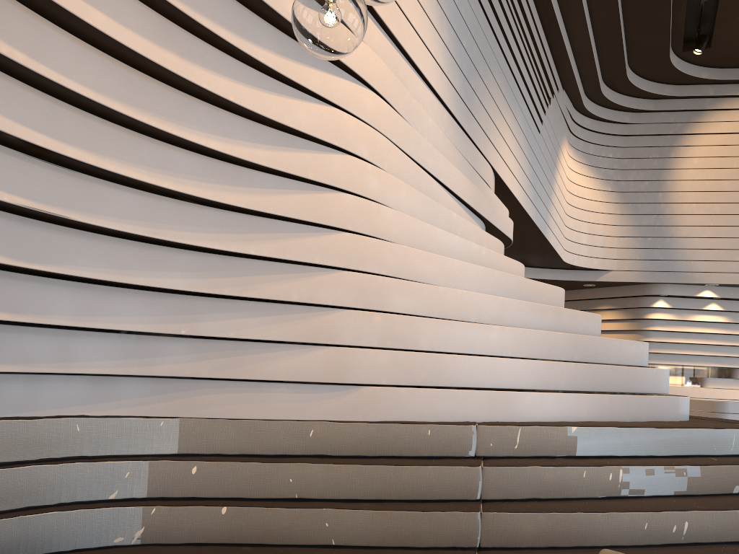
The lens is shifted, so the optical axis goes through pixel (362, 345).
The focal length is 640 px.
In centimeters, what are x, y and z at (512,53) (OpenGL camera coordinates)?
(140, 273, -592)

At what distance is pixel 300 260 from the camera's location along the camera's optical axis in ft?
9.36

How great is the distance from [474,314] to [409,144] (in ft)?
3.29

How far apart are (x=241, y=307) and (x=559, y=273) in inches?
328

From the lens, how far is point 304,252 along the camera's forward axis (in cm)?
286

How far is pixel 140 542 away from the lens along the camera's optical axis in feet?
8.65

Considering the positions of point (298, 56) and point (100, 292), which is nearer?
point (100, 292)

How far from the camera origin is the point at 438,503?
2952mm

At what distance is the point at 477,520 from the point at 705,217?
8.94 meters

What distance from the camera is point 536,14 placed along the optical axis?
276 inches

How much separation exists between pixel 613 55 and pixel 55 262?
343 inches

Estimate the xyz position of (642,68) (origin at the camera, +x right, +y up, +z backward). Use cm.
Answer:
(415, 410, -942)

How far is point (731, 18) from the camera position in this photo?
831 centimetres

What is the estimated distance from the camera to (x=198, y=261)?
266cm

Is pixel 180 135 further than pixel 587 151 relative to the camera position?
No

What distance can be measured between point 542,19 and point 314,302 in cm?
605

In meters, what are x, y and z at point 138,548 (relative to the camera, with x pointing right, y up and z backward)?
(-0.92, -0.83, -2.61)

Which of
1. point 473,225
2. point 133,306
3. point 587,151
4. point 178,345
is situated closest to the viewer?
point 133,306

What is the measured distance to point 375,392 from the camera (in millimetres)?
3077

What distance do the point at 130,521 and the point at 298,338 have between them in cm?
104

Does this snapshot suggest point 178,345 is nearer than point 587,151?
Yes

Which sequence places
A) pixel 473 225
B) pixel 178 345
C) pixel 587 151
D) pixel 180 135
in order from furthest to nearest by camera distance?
1. pixel 587 151
2. pixel 473 225
3. pixel 178 345
4. pixel 180 135

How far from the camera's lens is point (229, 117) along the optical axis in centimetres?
253
